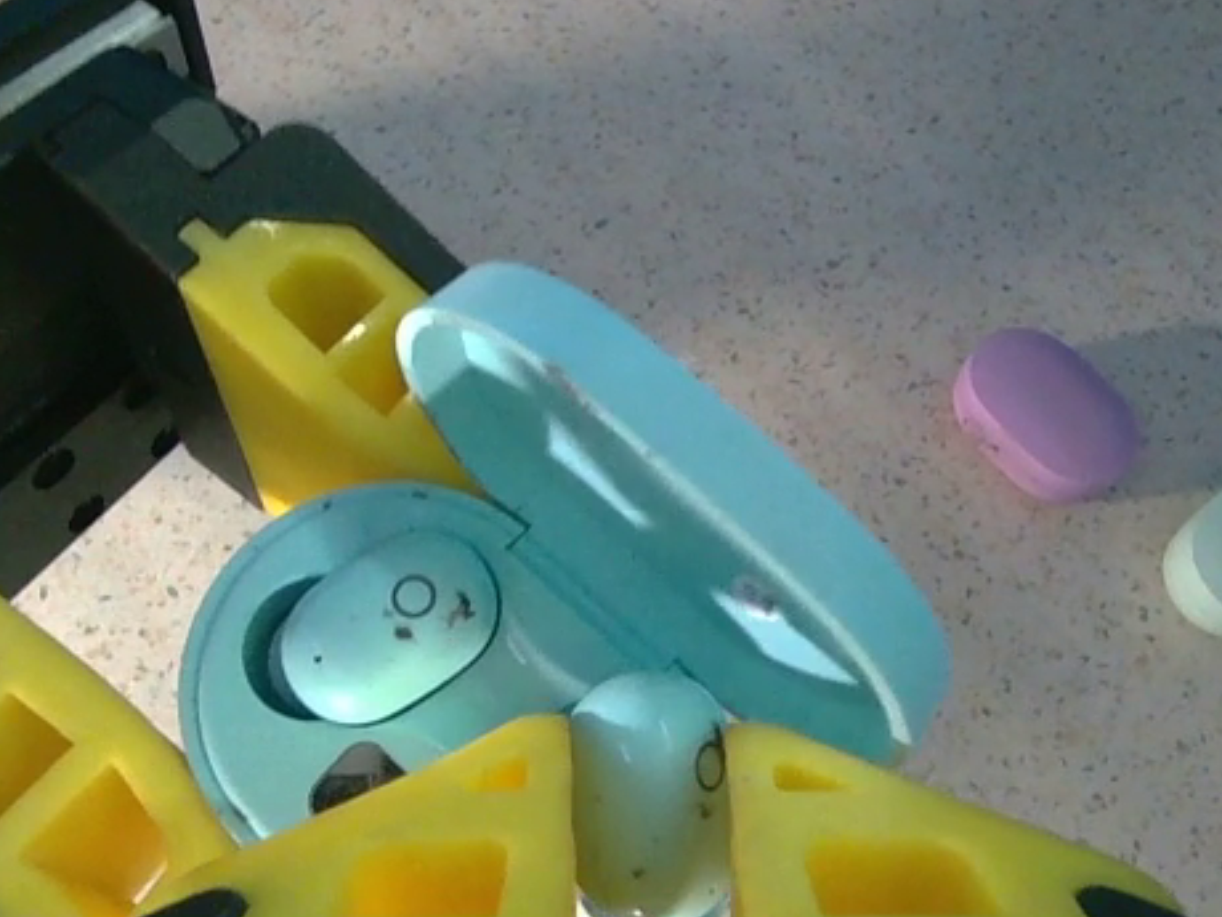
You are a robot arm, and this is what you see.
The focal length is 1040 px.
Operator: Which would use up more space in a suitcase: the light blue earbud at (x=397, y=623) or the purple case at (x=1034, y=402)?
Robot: the purple case
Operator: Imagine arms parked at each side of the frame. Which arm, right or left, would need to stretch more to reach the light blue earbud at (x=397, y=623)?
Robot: right
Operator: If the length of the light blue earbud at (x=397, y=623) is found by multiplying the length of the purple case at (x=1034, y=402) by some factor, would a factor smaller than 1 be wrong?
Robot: no
